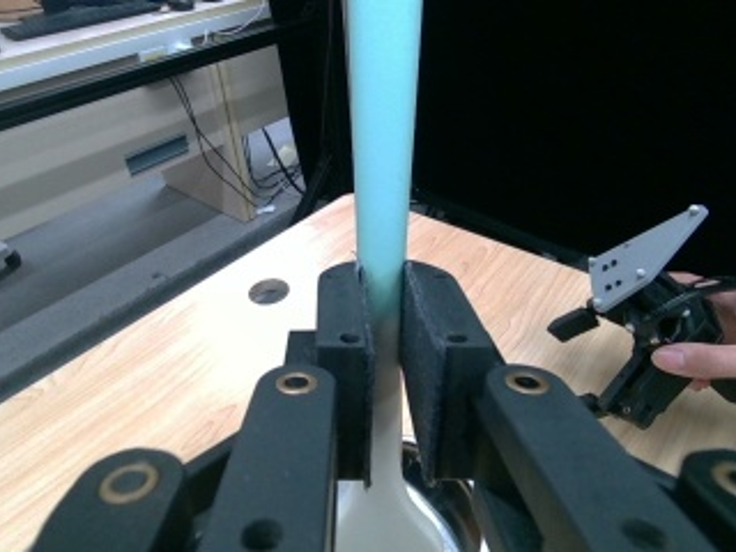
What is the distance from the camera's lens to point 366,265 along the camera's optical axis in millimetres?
100

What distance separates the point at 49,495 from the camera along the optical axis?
0.391 m

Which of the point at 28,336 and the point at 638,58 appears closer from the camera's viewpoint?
the point at 638,58

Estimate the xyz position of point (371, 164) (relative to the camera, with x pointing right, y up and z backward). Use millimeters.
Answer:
(0, 19, -87)

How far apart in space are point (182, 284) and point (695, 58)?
4.588 ft

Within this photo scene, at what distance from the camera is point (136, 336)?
53.7 cm

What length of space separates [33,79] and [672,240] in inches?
50.29

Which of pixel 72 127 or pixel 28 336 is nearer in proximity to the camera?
pixel 72 127

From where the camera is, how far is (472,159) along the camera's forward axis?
3.974 feet

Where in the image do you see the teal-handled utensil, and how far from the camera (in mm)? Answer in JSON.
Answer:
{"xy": [382, 139], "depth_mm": 84}

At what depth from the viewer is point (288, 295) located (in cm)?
58.5

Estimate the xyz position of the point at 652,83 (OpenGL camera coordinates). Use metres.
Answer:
(0.484, 0.329, -0.886)

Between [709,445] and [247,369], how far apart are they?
0.403 meters

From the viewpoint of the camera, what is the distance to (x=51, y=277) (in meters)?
1.629

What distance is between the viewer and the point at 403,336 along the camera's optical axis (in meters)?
0.103

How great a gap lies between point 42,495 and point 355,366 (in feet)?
1.462

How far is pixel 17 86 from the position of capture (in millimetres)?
1053

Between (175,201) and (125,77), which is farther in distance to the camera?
(175,201)
